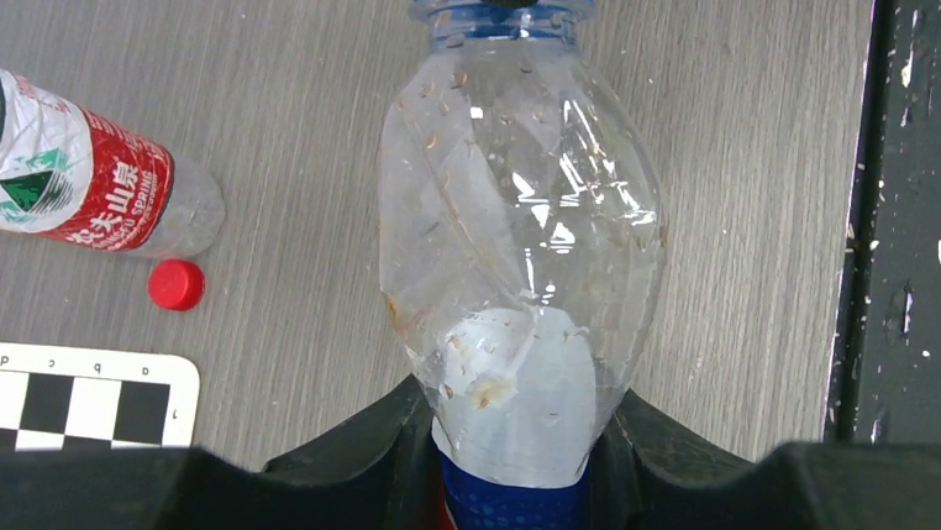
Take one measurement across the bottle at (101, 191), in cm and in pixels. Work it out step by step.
Physical span ~ 6.3 cm
Edge pixels: (90, 248), (116, 125)
Span in the image = sqrt((116 - 90)**2 + (248 - 125)**2) = 126 px
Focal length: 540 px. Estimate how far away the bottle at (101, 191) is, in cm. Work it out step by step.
Distance = focal length * physical span / span in the image = 540 * 6.3 / 126 = 27.0 cm
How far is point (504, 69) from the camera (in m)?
0.082
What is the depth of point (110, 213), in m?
0.261
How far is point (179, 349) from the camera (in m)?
0.329
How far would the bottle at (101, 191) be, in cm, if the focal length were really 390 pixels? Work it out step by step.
Distance = focal length * physical span / span in the image = 390 * 6.3 / 126 = 19.5 cm
